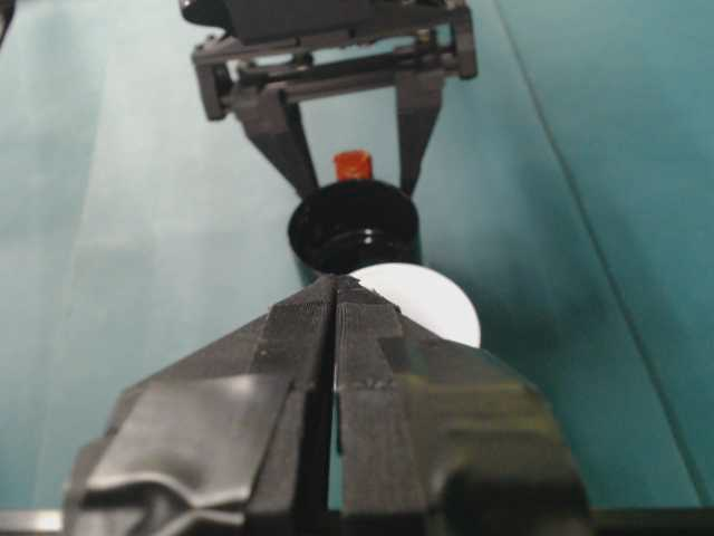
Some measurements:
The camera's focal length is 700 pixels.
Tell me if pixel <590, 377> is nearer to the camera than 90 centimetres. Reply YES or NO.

YES

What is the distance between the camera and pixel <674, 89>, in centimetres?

approx. 50.6 centimetres

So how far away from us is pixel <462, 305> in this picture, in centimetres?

approx. 33.1 centimetres

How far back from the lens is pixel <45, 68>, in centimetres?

approx. 62.3 centimetres

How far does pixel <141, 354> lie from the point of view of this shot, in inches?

approx. 16.4 inches

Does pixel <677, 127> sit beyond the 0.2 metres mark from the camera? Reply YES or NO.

YES

